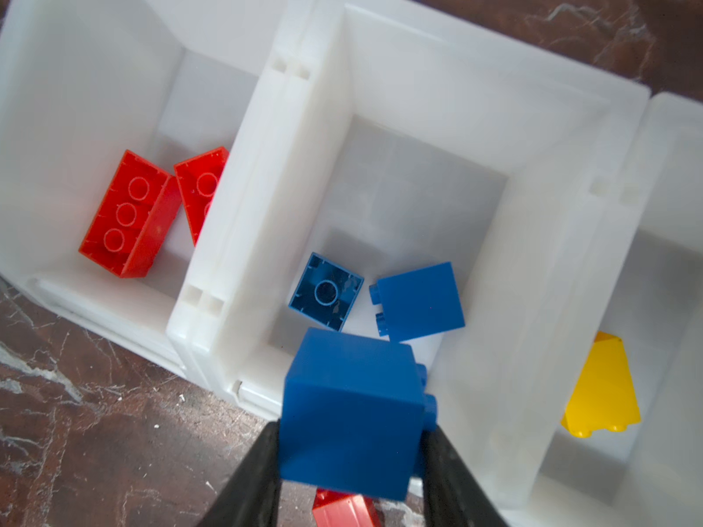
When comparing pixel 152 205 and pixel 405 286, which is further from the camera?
pixel 152 205

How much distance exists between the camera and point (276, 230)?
12.7 centimetres

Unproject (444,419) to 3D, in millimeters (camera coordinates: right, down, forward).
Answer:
(43, 68, 138)

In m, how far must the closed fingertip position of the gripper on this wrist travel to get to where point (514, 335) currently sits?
0.068

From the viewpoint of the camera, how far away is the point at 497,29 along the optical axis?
18.4 centimetres

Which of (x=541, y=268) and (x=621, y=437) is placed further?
(x=621, y=437)

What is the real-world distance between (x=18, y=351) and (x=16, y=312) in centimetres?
2.6

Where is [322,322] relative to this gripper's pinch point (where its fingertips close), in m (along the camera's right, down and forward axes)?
(-0.014, -0.020, 0.072)

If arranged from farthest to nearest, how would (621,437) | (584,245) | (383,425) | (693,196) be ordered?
(621,437)
(693,196)
(584,245)
(383,425)

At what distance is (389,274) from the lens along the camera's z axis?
0.183 m

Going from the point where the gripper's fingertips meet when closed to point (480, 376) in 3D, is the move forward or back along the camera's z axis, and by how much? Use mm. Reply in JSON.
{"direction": "forward", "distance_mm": 26}

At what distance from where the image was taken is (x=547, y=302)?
4.07 inches

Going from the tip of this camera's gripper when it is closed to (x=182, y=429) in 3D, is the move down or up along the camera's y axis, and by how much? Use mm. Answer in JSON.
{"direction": "down", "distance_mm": 52}

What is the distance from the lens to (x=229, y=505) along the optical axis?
0.204ft

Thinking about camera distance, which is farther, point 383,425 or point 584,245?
point 584,245

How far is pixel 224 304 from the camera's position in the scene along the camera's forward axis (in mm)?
111

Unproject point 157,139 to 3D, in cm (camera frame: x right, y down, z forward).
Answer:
(-12.9, -7.7, 19.6)

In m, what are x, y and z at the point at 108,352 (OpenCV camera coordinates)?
(-0.165, 0.057, 0.199)

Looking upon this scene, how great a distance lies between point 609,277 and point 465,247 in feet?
0.266

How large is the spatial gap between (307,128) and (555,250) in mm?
100

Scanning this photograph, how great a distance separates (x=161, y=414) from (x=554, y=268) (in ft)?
0.773

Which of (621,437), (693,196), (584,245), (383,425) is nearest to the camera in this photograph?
(383,425)

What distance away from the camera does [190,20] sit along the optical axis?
0.517ft

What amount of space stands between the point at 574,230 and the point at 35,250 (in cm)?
24.6

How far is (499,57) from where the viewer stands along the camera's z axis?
10.6 centimetres

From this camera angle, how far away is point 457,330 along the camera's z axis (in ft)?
0.542

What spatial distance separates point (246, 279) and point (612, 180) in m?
0.134
